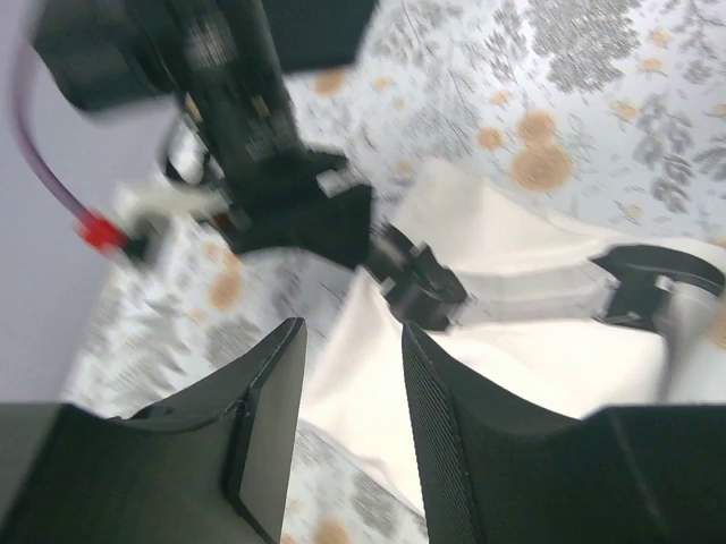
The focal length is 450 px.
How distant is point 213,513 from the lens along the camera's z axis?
0.06 meters

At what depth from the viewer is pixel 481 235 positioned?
33.2cm

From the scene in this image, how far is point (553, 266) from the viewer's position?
0.986 feet

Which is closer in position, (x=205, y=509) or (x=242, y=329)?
(x=205, y=509)

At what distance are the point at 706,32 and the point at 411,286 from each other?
0.31 m

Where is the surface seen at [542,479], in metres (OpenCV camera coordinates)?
(0.019, 0.020, 0.044)

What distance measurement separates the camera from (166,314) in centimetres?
47.6

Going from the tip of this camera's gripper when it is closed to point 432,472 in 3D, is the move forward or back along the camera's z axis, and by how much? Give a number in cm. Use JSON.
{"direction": "back", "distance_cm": 6.3}

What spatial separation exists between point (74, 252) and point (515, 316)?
0.50 meters

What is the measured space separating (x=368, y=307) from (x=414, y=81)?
0.25 meters

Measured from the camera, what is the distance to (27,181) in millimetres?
473

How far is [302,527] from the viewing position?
0.33 meters

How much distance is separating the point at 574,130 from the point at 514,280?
153mm

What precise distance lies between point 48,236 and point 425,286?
0.44 m

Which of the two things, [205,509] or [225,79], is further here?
[225,79]

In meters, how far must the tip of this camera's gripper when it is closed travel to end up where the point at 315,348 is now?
0.24

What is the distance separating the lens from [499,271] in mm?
312

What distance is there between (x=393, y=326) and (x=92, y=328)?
15.01 inches

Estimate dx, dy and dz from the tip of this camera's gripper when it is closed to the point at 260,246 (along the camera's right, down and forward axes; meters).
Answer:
(-0.056, -0.036, 0.122)

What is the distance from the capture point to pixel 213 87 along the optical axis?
24.9 centimetres

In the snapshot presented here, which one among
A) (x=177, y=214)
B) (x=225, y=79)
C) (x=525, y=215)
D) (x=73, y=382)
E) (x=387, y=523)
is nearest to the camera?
(x=225, y=79)

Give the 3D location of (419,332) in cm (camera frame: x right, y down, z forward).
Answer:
(1.9, 1.6, 12.8)

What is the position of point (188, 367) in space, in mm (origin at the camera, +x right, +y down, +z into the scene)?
(-162, 90, 436)

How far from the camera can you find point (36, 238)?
0.48m

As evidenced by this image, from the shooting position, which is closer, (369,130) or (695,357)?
(695,357)

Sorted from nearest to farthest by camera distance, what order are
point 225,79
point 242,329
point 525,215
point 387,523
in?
point 225,79
point 387,523
point 525,215
point 242,329

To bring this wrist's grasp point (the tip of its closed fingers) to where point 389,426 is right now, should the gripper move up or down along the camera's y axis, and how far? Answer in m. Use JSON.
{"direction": "down", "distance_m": 0.090}
